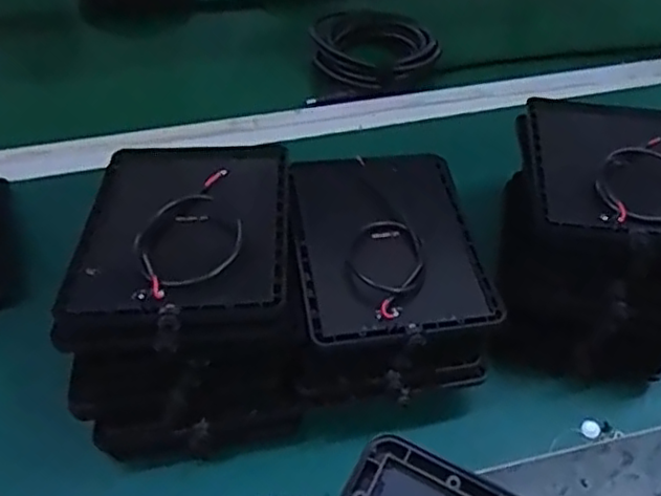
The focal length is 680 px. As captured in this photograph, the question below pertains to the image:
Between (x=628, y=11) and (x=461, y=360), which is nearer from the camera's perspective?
(x=461, y=360)

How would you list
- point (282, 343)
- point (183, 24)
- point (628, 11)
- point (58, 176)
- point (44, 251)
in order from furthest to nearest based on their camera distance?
1. point (628, 11)
2. point (183, 24)
3. point (58, 176)
4. point (44, 251)
5. point (282, 343)

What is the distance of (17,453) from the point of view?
47.5 cm

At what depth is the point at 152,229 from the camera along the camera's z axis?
0.421m

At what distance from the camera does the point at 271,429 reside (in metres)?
0.435

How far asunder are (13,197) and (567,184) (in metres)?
0.421

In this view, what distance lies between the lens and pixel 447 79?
69.2 centimetres

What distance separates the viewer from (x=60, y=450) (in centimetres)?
47.5

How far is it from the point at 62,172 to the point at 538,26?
819mm

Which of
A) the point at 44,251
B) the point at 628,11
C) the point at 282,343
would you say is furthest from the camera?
the point at 628,11

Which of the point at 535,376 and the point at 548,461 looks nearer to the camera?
the point at 548,461

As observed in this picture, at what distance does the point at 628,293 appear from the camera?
0.410m

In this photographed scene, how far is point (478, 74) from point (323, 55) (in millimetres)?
162

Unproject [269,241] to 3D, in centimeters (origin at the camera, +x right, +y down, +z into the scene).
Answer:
(-3.5, -0.4, 40.7)

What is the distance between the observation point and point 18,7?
35.74 inches

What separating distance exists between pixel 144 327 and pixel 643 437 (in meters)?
0.317

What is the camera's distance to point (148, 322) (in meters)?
0.368

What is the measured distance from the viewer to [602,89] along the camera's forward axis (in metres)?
0.672

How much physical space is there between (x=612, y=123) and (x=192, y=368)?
1.136 ft

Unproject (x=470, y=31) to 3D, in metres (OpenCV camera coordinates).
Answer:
(0.220, -0.339, 1.046)

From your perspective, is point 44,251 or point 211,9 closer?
point 44,251

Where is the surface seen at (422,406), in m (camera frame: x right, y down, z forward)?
(0.059, 0.100, 0.434)

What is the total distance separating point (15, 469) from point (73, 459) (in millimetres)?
37
